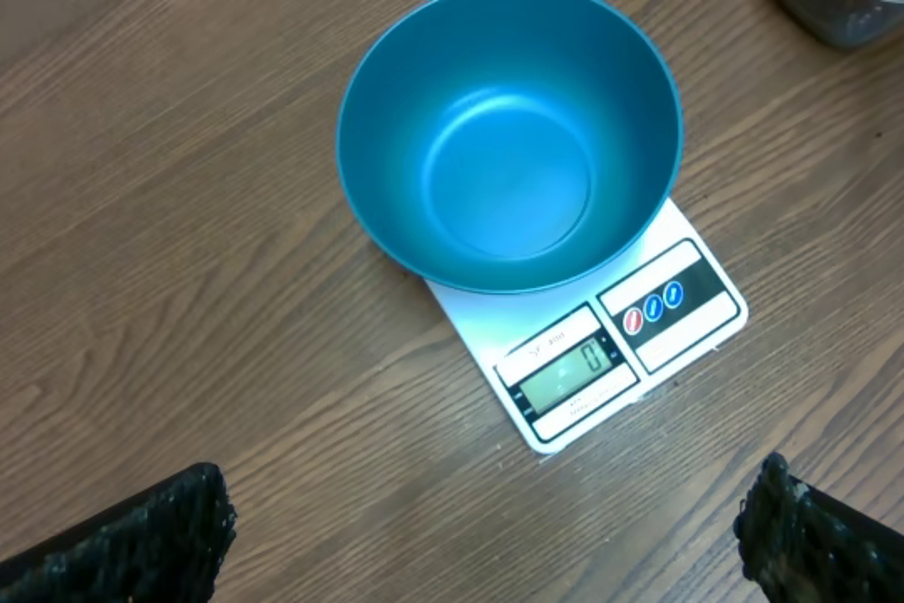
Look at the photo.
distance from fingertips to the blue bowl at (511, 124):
27.9 centimetres
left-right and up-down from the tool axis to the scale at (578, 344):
4.8 centimetres right, 8.9 centimetres down
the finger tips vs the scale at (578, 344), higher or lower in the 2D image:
lower
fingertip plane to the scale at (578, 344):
20.4 centimetres
